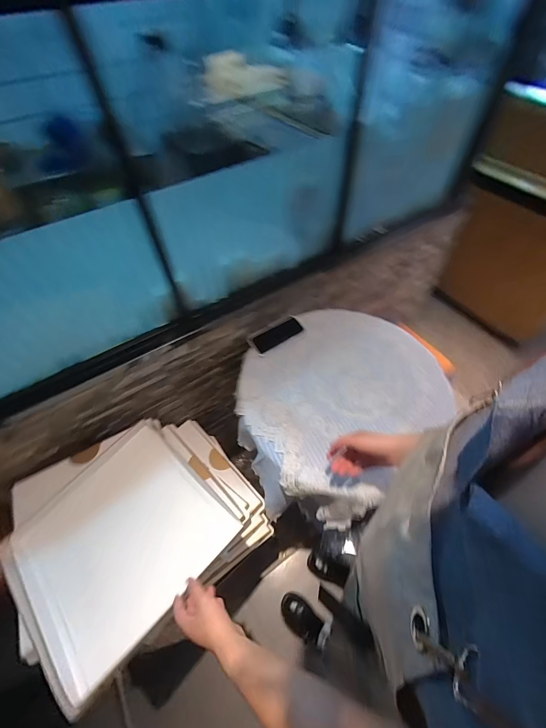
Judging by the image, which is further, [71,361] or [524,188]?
[524,188]

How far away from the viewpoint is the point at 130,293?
0.678m

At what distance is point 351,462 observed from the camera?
2.072ft

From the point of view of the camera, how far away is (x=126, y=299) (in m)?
0.685

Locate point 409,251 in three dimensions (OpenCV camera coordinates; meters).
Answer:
(0.480, -0.396, 1.085)

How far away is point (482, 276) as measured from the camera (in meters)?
1.710

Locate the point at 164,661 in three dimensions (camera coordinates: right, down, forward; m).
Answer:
(-0.371, 1.016, 1.056)

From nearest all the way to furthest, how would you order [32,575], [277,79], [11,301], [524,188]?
[11,301]
[32,575]
[524,188]
[277,79]

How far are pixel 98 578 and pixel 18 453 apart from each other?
34.3 centimetres

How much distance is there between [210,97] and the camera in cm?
208.5

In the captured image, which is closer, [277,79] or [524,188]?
[524,188]

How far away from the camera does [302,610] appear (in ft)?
3.617

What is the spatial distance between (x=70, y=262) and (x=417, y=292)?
1332 millimetres

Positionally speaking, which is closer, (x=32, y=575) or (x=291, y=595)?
(x=32, y=575)

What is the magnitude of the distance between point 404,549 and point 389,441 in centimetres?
33.7

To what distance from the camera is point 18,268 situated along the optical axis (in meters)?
0.532

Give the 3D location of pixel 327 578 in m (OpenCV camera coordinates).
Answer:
(0.210, 0.821, 1.185)

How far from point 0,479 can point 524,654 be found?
3.232 feet

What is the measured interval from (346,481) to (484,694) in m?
0.552

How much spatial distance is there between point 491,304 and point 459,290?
0.824ft

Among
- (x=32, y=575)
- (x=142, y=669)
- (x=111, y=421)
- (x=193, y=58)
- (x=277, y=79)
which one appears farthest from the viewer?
(x=277, y=79)

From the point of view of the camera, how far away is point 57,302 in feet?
2.003

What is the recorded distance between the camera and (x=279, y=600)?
3.764 ft
